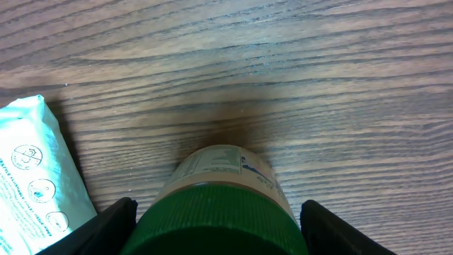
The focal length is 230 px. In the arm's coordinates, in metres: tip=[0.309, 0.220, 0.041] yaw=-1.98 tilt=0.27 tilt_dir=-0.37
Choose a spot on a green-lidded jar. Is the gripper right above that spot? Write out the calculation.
Green-lidded jar: pixel (219, 212)
Going straight down, the gripper lands at: (225, 169)
Gap right in the image ≈ -0.001 m
Gap up in the image ≈ 0.016 m (measured parallel to the ground, though from here the point appears below the landing spot)
Image right, in the arm's axes = (cos(yaw), sin(yaw)) = (cos(-1.98), sin(-1.98)) = (-0.398, -0.917)
Image up, in the arm's axes = (-sin(yaw), cos(yaw)) = (0.917, -0.398)
Move = gap right × image right + gap up × image up = -0.001 × (-0.398, -0.917) + 0.016 × (0.917, -0.398) = (0.015, -0.005) m
Goal = tip + move = (0.309, 0.220) + (0.015, -0.005) = (0.324, 0.215) m
Distance to move = √(0.015² + (-0.005)²) = 0.016 m
Lined up (within 0.02 m)? 0.016 < 0.02, so yes
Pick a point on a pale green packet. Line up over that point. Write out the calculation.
Pale green packet: pixel (46, 205)
Going straight down, the gripper lands at: (225, 169)
Gap right in the image ≈ -0.095 m
Gap up in the image ≈ -0.012 m
Image right, in the arm's axes = (cos(yaw), sin(yaw)) = (cos(-1.98), sin(-1.98)) = (-0.398, -0.917)
Image up, in the arm's axes = (-sin(yaw), cos(yaw)) = (0.917, -0.398)
Move = gap right × image right + gap up × image up = -0.095 × (-0.398, -0.917) + (-0.012) × (0.917, -0.398) = (0.027, 0.092) m
Goal = tip + move = (0.309, 0.220) + (0.027, 0.092) = (0.336, 0.312) m
Distance to move = √(0.027² + 0.092²) = 0.096 m
Already lined up (within 0.02 m)? 0.096 ≥ 0.02, so no
